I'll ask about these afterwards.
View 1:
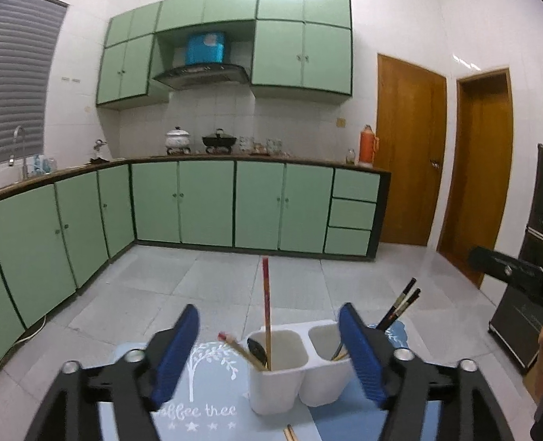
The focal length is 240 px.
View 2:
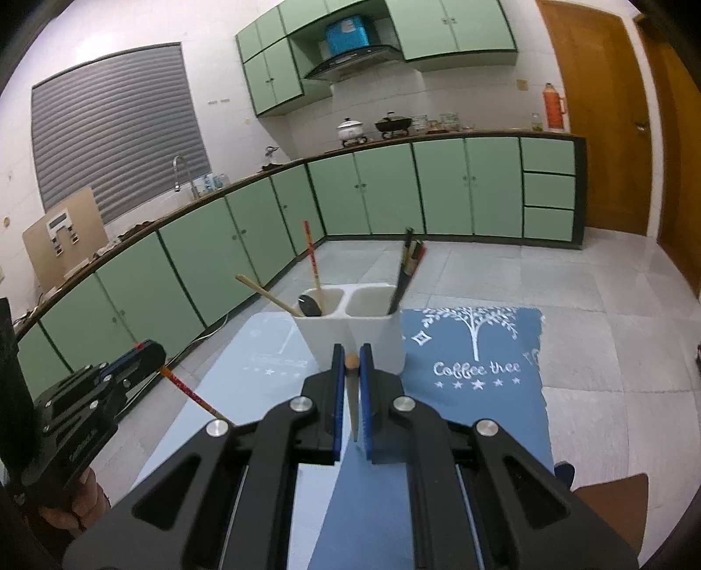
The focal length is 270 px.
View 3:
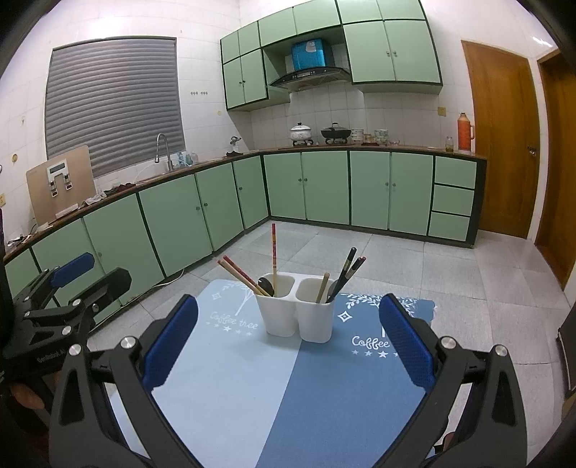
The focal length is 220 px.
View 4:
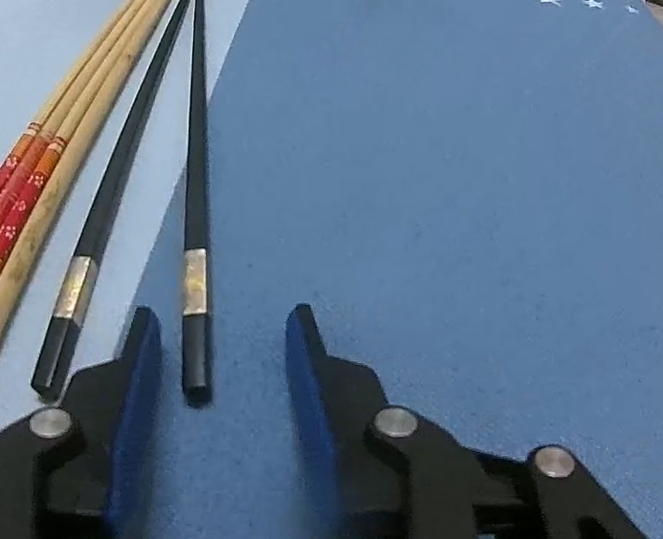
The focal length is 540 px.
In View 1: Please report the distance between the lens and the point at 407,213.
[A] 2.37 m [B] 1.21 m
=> [A] 2.37 m
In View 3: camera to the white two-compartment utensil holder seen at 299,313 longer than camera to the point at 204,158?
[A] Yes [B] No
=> [B] No
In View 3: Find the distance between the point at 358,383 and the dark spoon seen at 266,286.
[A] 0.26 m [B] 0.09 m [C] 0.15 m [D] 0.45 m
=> [A] 0.26 m
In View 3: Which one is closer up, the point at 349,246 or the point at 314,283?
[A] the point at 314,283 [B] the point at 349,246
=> [A] the point at 314,283
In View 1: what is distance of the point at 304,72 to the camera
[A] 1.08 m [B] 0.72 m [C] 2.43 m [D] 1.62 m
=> [D] 1.62 m
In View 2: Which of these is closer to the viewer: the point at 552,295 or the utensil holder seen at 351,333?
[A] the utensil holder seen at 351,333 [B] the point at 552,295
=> [A] the utensil holder seen at 351,333
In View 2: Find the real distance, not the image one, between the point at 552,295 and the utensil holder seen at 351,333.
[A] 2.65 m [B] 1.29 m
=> [B] 1.29 m
